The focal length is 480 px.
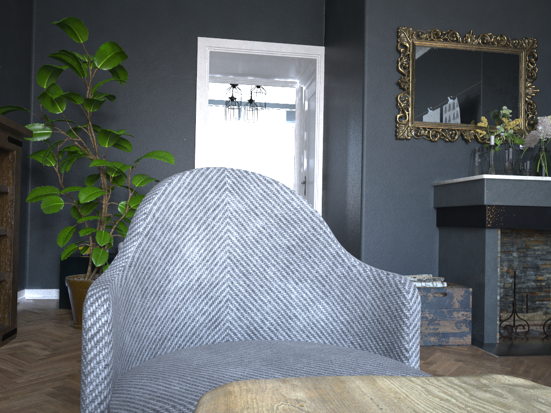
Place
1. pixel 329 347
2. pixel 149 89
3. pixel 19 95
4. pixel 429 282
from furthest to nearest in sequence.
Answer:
1. pixel 149 89
2. pixel 19 95
3. pixel 429 282
4. pixel 329 347

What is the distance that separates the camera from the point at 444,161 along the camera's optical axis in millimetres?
3314

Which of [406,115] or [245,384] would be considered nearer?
[245,384]

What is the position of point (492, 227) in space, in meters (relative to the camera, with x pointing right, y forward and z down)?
(1.24, 2.73, 0.07)

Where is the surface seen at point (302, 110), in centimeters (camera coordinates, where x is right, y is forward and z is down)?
(29, 525, -114)

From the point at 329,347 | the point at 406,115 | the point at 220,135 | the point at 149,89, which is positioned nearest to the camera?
the point at 329,347

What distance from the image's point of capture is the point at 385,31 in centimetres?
326

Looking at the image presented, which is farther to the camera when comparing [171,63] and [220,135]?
[220,135]

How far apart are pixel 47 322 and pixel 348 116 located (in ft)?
8.26

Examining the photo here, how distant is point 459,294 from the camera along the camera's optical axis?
8.81ft

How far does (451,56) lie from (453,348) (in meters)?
1.97

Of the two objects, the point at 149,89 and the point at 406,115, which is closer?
the point at 406,115

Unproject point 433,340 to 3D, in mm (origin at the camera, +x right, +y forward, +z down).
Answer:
(884, 2661, 706)

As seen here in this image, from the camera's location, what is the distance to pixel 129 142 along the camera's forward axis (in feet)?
10.7

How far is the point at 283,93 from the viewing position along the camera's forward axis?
867 centimetres

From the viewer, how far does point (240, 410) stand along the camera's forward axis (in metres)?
0.34

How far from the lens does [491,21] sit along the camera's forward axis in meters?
3.38

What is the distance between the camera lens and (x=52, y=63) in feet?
13.2

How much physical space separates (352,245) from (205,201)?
2414 mm

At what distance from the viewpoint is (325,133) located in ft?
13.9

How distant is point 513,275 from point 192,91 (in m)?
2.95

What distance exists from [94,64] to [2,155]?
89cm

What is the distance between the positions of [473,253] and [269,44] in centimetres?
255
